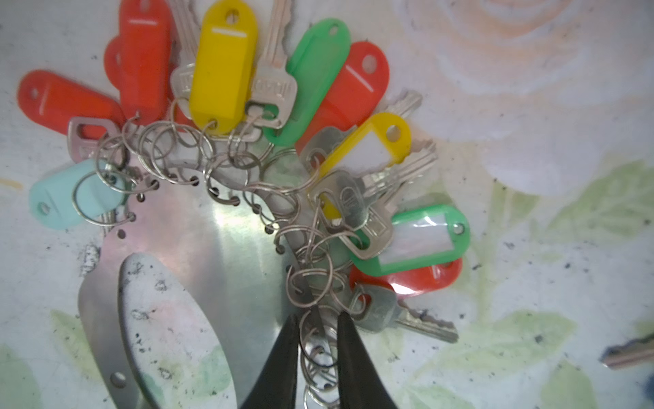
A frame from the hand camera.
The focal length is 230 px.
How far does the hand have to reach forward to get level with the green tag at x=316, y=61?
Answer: Something like 3.8 cm.
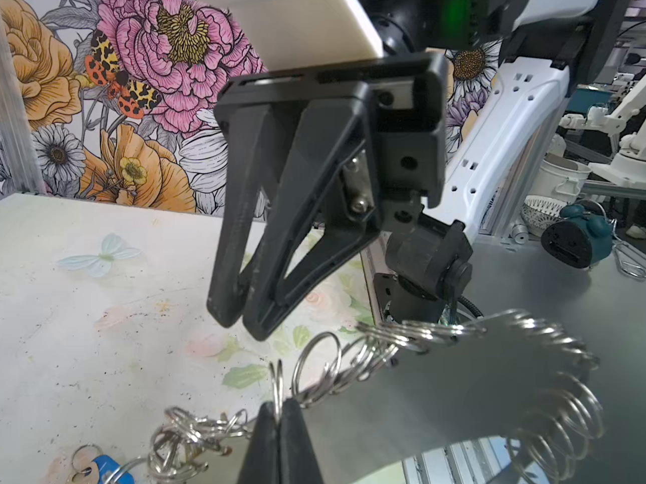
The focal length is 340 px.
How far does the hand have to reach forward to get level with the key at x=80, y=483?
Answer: Something like 9.9 cm.
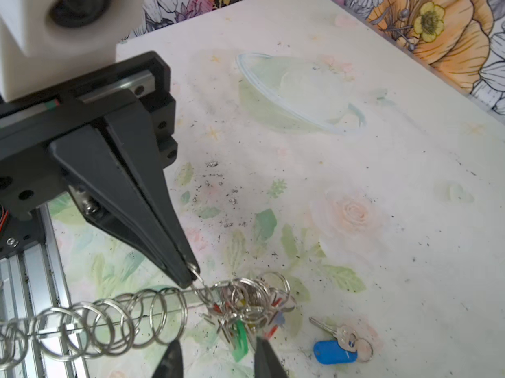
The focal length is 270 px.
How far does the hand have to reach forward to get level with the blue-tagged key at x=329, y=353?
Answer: Something like 13.1 cm.
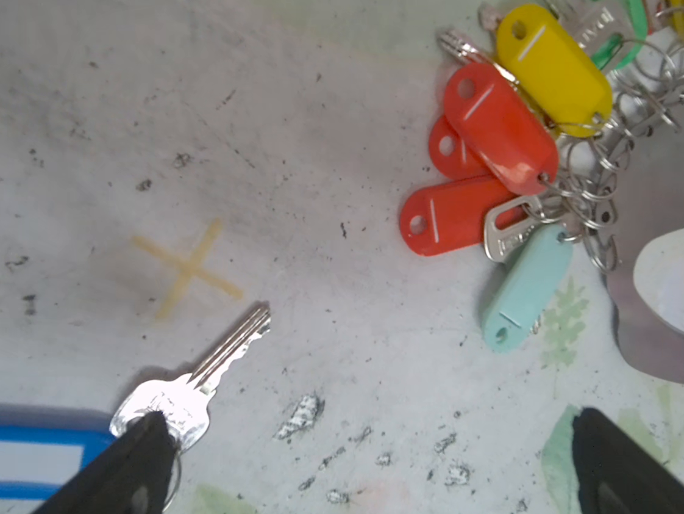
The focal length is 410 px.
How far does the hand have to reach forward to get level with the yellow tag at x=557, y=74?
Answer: Something like 7.9 cm.
